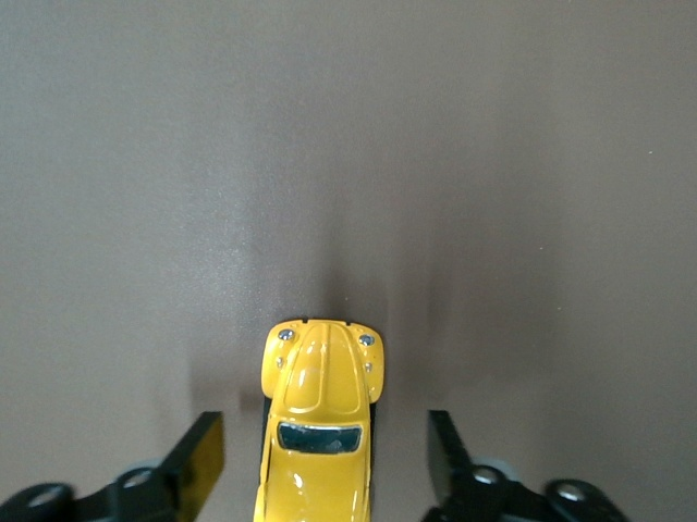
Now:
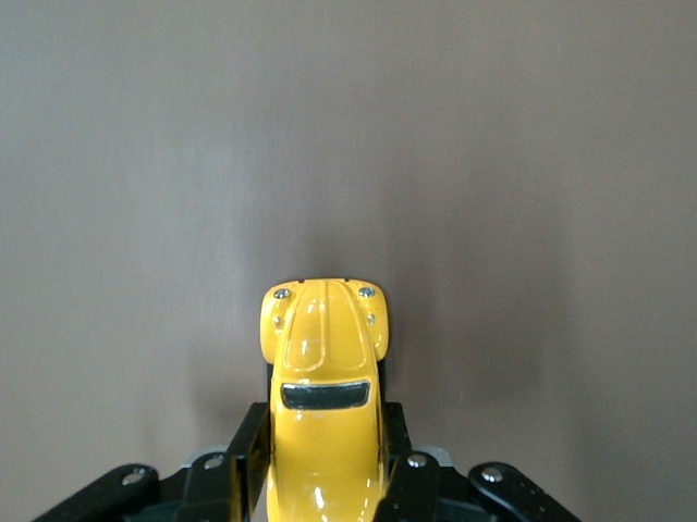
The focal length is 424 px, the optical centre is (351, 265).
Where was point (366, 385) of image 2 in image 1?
moved
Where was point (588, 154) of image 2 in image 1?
[582, 416]
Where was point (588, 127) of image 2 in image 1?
[584, 390]
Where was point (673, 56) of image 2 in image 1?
[670, 326]
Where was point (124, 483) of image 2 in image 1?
on the gripper
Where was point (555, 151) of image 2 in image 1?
[551, 412]
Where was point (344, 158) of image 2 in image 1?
hidden
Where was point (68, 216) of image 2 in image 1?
[83, 453]
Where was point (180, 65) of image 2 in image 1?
[198, 315]
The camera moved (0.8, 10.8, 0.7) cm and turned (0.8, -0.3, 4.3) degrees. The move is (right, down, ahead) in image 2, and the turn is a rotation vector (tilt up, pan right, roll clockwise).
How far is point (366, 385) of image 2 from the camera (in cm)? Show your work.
Same point in image 1: it moved, so can't triangulate
Depth by eye ≈ 13.9 cm
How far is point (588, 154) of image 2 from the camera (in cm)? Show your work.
Same point in image 1: (582, 416)
Lens distortion: small
With the camera's turn undone = (582, 416) rotated by (-0.8, 0.3, -4.3) degrees = (597, 405)
Shift in y = 405 − 154 = 251 px
Pixels from centre = 405 − 265 = 140 px
Depth = (focal length × move down − pixels from centre × move ahead) ÷ shift = (424 × 10.8 − 140 × 0.7) ÷ 251 = (4579.2 − 98) ÷ 251 = 4481.2 ÷ 251 = 17.9 cm
